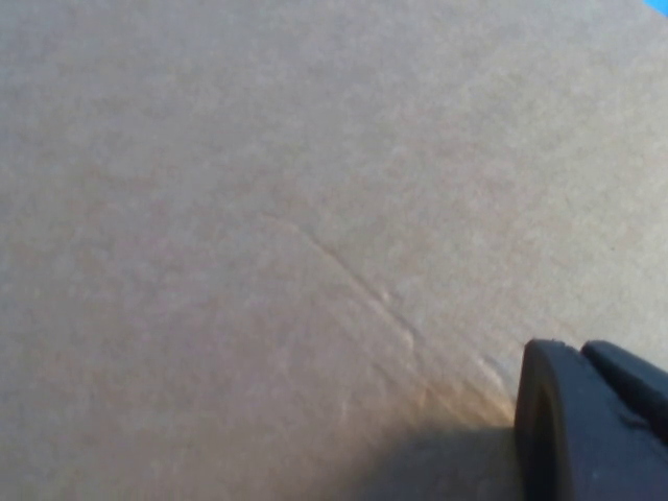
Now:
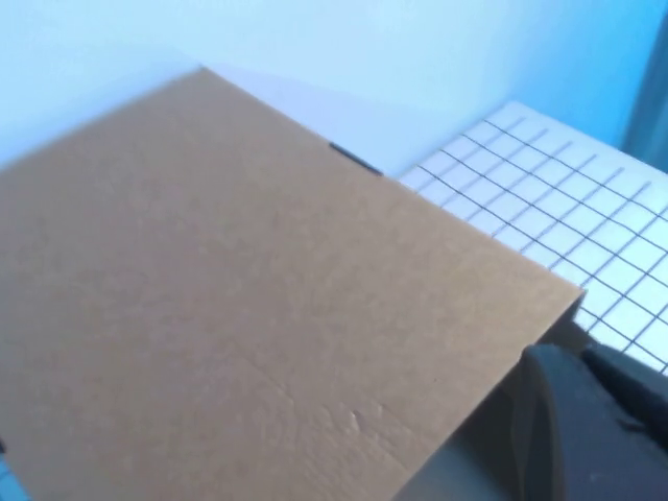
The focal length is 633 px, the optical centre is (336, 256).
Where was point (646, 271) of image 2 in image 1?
out of view
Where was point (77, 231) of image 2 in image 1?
out of view
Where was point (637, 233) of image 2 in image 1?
out of view
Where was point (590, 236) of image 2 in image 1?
out of view
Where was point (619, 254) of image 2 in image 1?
out of view
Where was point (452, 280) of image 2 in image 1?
out of view
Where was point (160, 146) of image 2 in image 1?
out of view
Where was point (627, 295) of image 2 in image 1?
out of view
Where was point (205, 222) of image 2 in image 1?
out of view
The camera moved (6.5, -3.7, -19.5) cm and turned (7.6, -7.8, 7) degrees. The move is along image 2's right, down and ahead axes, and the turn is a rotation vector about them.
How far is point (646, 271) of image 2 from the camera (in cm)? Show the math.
Match in image 1: out of view, so can't triangulate
Depth ≈ 61.1 cm
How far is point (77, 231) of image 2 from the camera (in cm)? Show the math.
Match in image 1: out of view, so can't triangulate
Depth ≈ 38.8 cm
